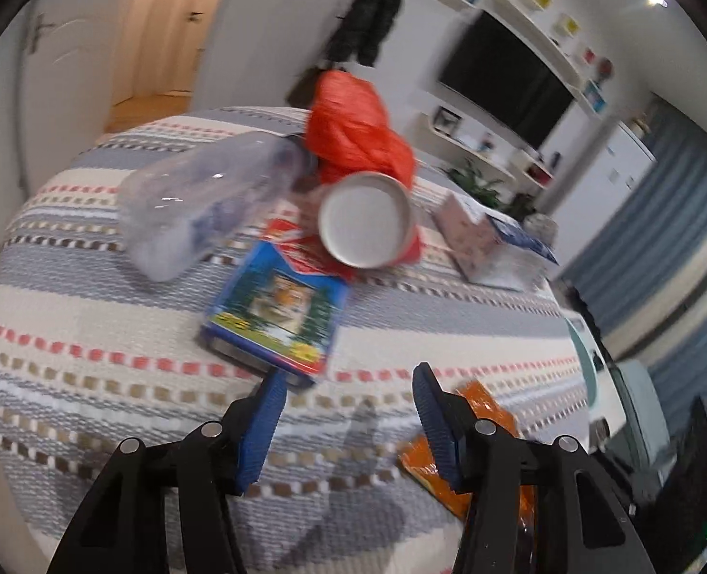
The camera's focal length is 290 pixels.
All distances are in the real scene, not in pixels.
Measure how far the spot at pixel column 370, row 551 and the spot at pixel column 255, row 463 are from each other.
Answer: approximately 7.8cm
distance the spot at pixel column 573, row 264 and the spot at pixel column 596, row 385
Answer: approximately 258.8cm
Estimate the distance between the camera and the spot at pixel column 482, row 183.
Answer: approximately 202.0cm
What is the depth value of the spot at pixel column 367, row 168?
Answer: approximately 20.4cm
